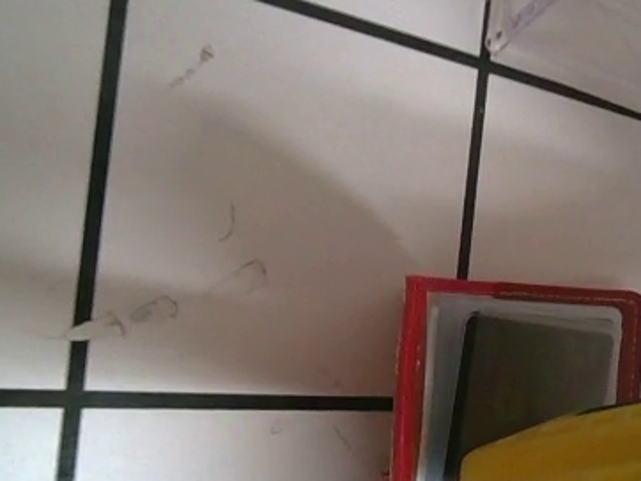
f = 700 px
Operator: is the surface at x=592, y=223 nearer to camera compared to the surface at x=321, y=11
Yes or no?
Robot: No
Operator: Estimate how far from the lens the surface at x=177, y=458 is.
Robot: 16.8 centimetres
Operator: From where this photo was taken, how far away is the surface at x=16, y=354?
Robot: 15.6 centimetres
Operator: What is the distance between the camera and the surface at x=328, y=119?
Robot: 18.5 centimetres
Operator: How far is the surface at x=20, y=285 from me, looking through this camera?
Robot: 15.6 centimetres
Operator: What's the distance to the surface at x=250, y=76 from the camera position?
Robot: 17.7 centimetres
